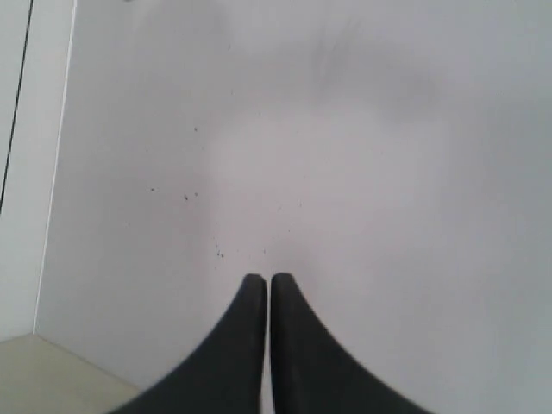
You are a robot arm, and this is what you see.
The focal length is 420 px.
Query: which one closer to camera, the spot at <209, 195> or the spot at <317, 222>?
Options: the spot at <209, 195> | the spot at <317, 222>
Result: the spot at <317, 222>
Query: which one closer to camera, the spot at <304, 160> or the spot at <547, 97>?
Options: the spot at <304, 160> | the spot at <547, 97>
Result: the spot at <547, 97>
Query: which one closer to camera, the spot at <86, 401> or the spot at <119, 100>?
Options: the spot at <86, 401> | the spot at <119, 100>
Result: the spot at <86, 401>
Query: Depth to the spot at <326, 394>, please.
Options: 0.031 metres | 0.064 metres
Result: 0.064 metres
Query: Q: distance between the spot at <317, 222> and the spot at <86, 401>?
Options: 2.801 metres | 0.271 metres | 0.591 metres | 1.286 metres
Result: 0.591 metres
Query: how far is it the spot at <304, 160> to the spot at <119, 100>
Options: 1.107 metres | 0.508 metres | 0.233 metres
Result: 0.508 metres
